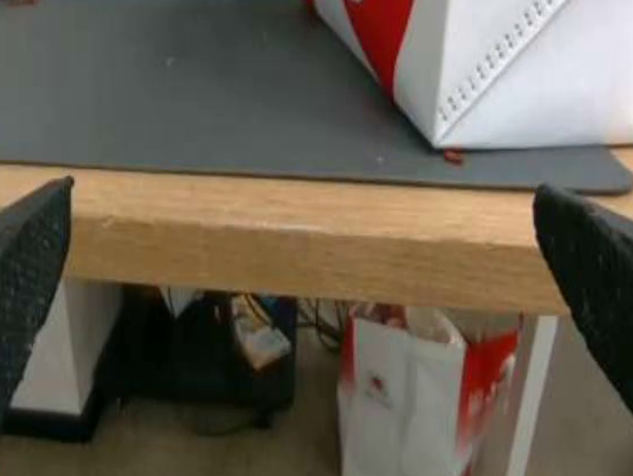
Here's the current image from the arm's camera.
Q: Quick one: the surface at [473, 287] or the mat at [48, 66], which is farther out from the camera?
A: the mat at [48, 66]
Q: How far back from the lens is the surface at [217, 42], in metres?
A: Maybe 0.377 metres.
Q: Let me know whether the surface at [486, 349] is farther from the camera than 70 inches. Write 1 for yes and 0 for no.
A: 0
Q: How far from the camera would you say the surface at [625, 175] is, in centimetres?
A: Maybe 24.2 centimetres.
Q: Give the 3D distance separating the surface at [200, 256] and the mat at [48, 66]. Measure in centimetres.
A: I get 19.6 centimetres.
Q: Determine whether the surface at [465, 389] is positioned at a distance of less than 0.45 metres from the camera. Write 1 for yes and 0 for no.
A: 0
